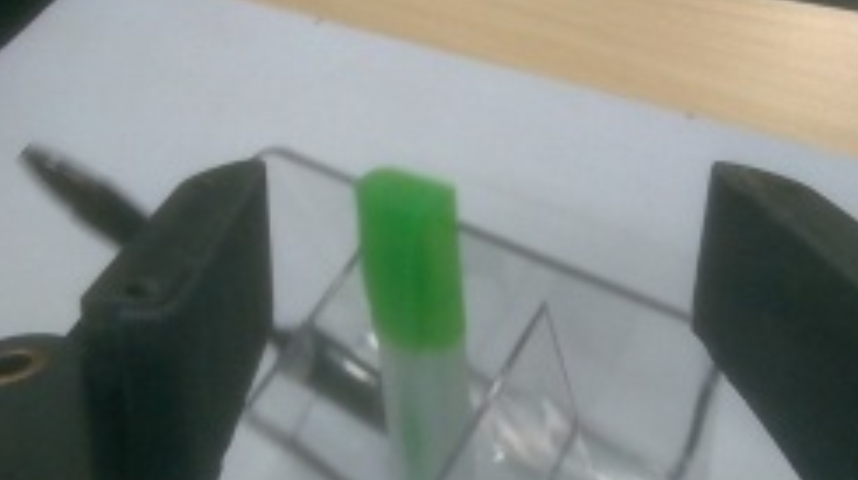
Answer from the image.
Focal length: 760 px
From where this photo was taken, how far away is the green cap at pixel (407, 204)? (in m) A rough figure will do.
0.17 m
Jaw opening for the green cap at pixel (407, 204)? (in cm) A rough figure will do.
2 cm
